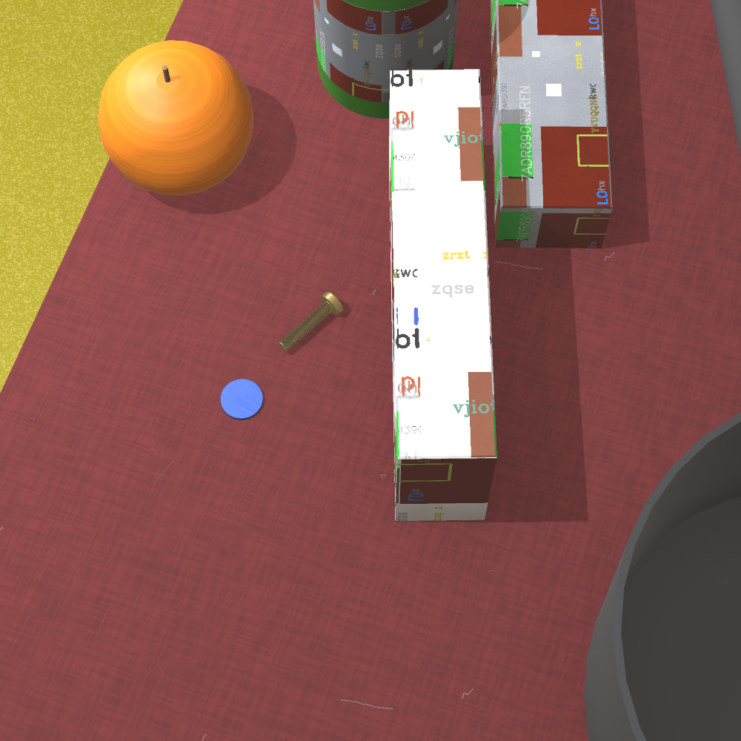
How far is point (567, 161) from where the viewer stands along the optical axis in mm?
744

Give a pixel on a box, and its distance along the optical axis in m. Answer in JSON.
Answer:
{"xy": [440, 298], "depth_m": 0.670}

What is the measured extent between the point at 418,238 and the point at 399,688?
0.625ft

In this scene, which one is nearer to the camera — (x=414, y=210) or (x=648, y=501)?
(x=648, y=501)

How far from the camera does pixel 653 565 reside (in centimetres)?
70.9

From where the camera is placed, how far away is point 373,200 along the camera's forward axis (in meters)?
0.783

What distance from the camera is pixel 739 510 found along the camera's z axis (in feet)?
2.358

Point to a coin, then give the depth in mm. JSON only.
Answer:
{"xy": [241, 399], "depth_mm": 742}

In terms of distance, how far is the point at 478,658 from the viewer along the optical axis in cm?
69.8

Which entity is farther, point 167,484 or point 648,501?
point 167,484

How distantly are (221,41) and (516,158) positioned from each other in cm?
17.3

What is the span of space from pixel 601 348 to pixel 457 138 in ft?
0.412

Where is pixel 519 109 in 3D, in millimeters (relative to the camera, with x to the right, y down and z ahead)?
(69, -121, 754)

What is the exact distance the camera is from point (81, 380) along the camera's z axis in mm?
748

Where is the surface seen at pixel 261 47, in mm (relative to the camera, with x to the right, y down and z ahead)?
(-54, -162, 816)

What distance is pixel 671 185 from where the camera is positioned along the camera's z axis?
2.576ft

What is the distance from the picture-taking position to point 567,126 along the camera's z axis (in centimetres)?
75.1

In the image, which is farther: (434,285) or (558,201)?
(558,201)

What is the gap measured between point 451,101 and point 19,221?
3.677 ft
